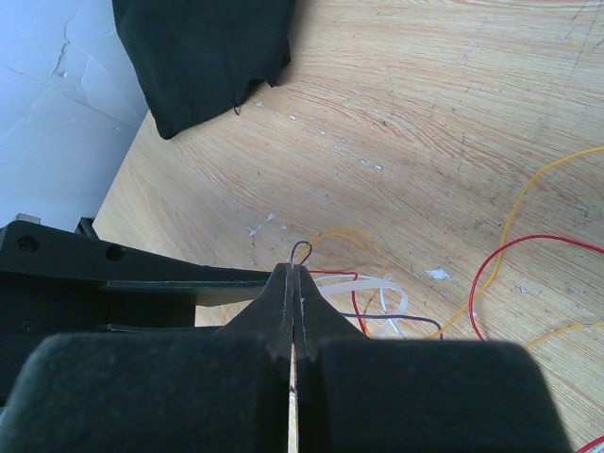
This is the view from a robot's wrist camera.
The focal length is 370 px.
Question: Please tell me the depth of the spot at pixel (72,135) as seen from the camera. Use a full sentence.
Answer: From where the picture was taken, the spot at pixel (72,135) is about 640 mm away.

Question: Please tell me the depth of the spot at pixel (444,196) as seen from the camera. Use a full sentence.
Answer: From where the picture was taken, the spot at pixel (444,196) is about 278 mm away.

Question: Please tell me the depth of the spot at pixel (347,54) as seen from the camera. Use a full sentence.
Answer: From where the picture was taken, the spot at pixel (347,54) is about 378 mm away.

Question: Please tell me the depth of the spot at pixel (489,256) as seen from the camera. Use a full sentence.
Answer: From where the picture was taken, the spot at pixel (489,256) is about 248 mm away.

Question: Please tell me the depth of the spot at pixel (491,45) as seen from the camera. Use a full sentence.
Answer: From where the picture was taken, the spot at pixel (491,45) is about 283 mm away.

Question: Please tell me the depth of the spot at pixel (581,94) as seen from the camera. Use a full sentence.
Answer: From where the picture was taken, the spot at pixel (581,94) is about 237 mm away.

